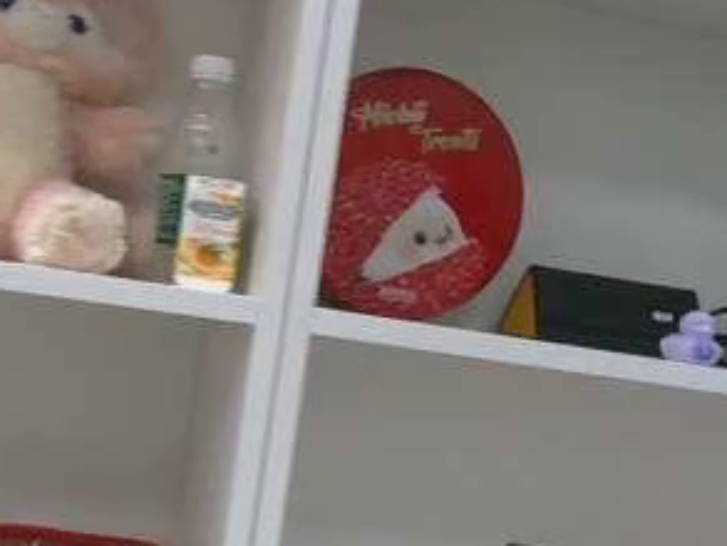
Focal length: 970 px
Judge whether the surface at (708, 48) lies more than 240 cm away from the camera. no
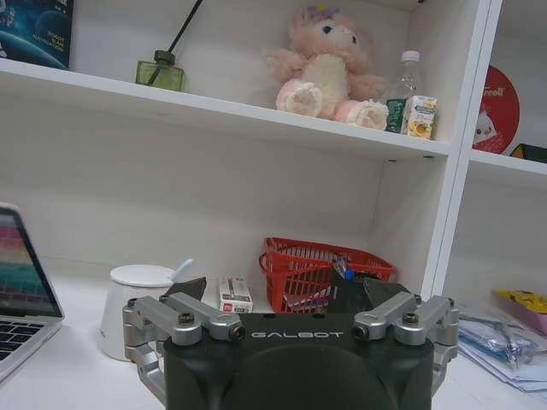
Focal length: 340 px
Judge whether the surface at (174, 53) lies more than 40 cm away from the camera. yes
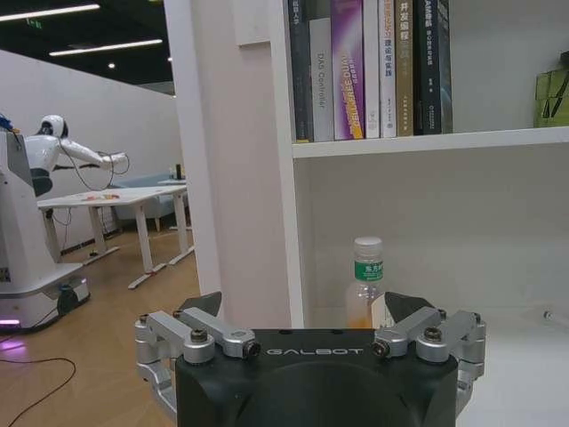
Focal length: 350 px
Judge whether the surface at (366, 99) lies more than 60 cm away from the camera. no
